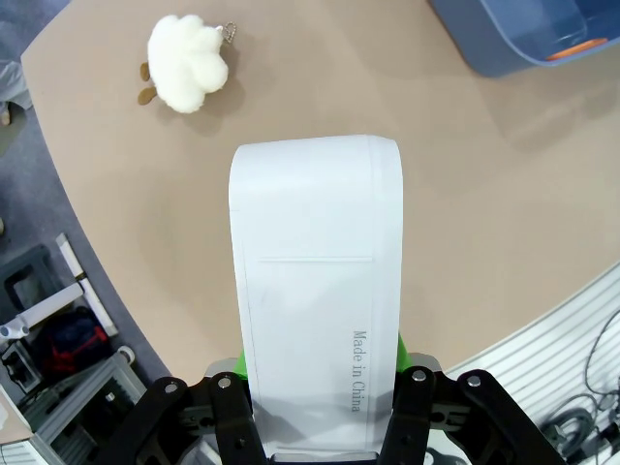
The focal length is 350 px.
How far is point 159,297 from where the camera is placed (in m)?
0.349

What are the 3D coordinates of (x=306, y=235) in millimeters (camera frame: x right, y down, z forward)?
(-1, 0, 92)

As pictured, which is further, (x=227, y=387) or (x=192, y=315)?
(x=192, y=315)

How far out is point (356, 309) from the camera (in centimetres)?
9.5

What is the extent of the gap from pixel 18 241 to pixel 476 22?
75.26 inches

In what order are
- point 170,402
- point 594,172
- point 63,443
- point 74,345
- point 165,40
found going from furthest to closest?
point 74,345, point 63,443, point 594,172, point 165,40, point 170,402

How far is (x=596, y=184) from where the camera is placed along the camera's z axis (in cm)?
29.6

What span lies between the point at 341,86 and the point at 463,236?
18.3cm

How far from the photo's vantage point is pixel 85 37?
0.961ft

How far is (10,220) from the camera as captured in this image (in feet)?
4.220

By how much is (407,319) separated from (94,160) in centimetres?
36.8

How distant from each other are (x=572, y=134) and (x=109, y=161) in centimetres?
49.1

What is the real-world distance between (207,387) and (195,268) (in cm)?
25.2

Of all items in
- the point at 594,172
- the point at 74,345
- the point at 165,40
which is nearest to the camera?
the point at 165,40

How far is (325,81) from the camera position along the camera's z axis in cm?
29.8

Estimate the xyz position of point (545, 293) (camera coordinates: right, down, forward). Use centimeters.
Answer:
(26.1, 6.1, 32.4)

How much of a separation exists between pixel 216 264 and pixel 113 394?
4.019 feet

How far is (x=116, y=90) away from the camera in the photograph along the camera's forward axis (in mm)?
307

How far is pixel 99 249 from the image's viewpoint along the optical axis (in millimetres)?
343

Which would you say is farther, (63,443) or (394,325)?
(63,443)

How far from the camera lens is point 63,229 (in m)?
1.277

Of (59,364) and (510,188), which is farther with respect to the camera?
(59,364)

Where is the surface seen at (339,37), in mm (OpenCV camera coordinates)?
(28, -185, 288)
